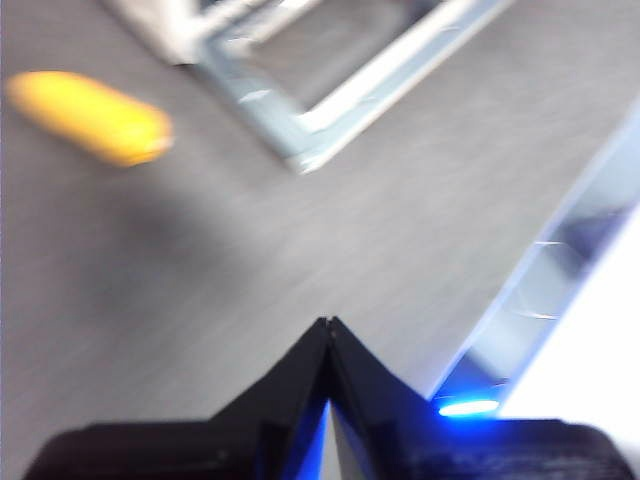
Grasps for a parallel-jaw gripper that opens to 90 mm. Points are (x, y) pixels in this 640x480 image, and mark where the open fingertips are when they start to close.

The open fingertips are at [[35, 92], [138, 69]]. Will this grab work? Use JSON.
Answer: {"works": false, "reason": "finger_hits_object"}

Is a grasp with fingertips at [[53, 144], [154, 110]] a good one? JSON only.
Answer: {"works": true}

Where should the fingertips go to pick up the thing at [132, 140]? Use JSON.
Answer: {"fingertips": [[63, 150], [114, 91]]}

